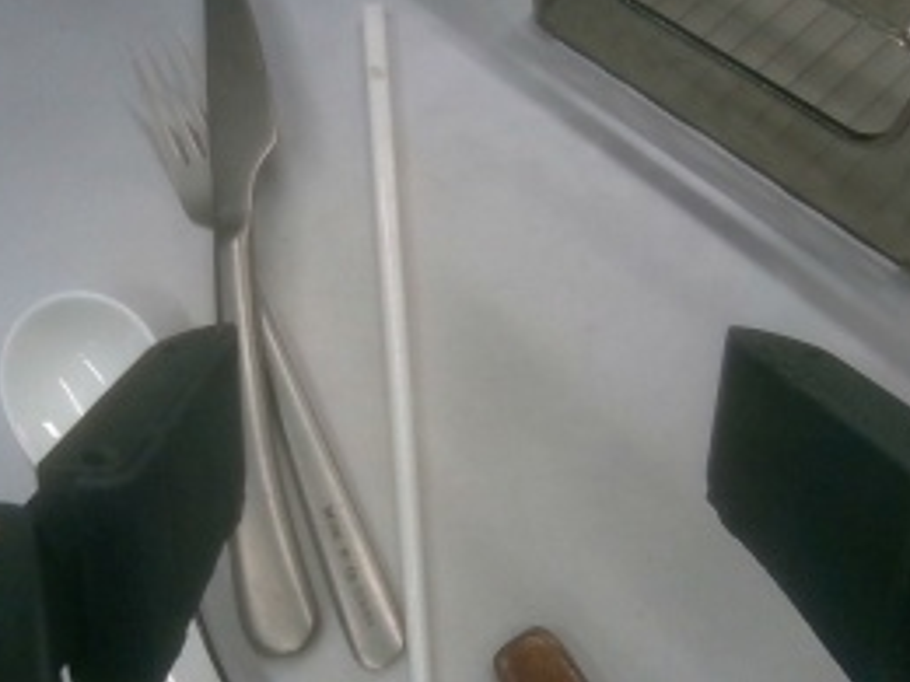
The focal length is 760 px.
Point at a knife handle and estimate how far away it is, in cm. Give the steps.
Pixel: (351, 561)
Opposite edges: (262, 347), (388, 662)
Size in pixels = sqrt((388 - 262)^2 + (662 - 347)^2) = 339 px
Physical size: about 8.6 cm
Depth = focal length * physical size / size in pixels = 760 * 8.6 / 339 = 19.3 cm
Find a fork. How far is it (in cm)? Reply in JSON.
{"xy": [176, 120], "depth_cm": 25.2}
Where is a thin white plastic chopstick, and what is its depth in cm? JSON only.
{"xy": [376, 29], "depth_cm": 25.8}
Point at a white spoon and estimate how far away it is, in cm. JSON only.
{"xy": [78, 337], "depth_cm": 19.9}
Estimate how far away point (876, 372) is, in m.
0.186
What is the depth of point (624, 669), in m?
0.166
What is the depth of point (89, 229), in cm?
23.8
